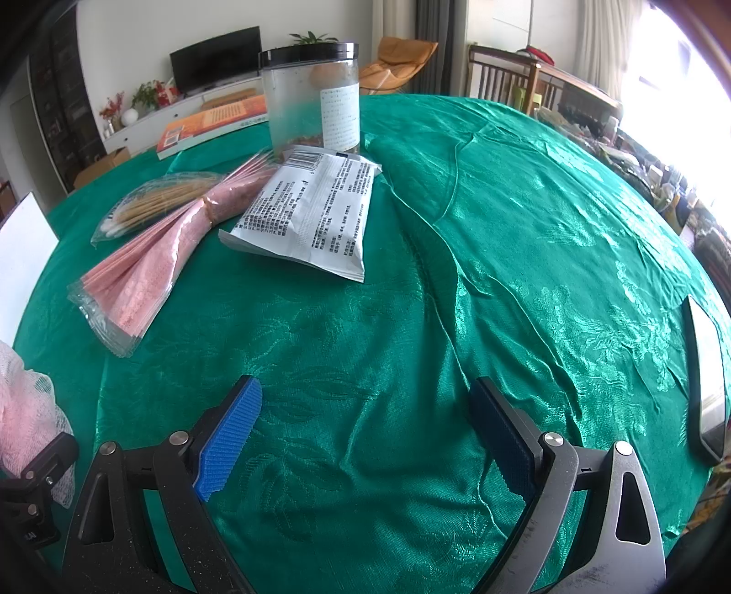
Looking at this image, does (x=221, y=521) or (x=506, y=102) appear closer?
(x=221, y=521)

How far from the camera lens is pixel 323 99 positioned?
6.85 inches

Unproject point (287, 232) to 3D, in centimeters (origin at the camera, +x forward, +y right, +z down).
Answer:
(14.9, -4.1, -3.9)

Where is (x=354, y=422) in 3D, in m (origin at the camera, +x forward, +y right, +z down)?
(0.107, -0.003, 0.049)

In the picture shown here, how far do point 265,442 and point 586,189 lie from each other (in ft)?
1.273

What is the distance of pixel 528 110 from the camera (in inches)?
51.19

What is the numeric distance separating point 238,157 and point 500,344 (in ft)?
1.039

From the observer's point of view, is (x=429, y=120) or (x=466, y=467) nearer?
(x=466, y=467)

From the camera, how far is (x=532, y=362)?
0.384ft

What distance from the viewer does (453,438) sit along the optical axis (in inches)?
3.93

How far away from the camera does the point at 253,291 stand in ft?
0.489

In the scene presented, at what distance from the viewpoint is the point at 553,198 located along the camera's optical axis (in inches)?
8.45

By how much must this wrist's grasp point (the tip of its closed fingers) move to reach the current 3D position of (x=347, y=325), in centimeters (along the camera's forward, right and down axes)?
(0.6, -0.7, -2.6)

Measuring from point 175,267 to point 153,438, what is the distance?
0.331 ft

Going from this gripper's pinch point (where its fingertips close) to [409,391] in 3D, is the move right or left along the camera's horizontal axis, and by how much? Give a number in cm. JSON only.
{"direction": "right", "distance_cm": 1.9}

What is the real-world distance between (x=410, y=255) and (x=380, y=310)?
43mm

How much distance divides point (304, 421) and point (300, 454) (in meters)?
0.015

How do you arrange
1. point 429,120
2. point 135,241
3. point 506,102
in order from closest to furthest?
point 135,241
point 429,120
point 506,102

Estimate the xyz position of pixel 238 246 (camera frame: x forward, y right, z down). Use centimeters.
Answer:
(15.0, -7.1, -3.2)

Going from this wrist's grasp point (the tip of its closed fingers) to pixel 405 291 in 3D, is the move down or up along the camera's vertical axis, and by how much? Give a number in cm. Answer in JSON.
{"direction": "up", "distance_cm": 4.2}

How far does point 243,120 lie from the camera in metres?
0.337

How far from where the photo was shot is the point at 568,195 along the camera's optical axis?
221mm

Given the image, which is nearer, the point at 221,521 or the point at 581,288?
the point at 221,521

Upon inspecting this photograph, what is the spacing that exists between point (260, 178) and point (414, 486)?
0.215 meters

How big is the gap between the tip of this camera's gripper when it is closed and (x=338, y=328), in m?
0.027

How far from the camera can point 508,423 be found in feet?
0.250

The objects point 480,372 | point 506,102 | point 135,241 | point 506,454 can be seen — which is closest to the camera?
point 506,454
